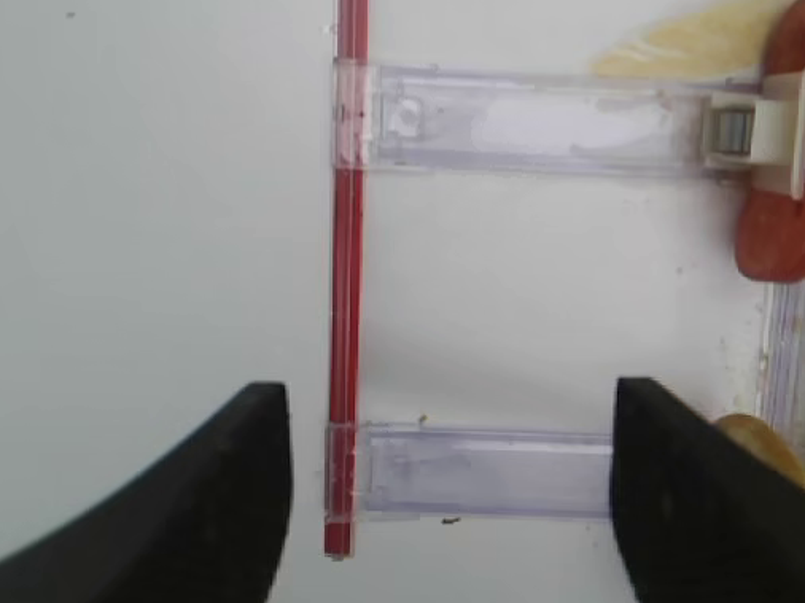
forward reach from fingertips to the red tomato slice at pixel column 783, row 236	0.131 meters
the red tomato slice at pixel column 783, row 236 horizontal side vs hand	right
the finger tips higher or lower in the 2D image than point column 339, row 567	higher
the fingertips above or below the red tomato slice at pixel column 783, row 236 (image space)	below
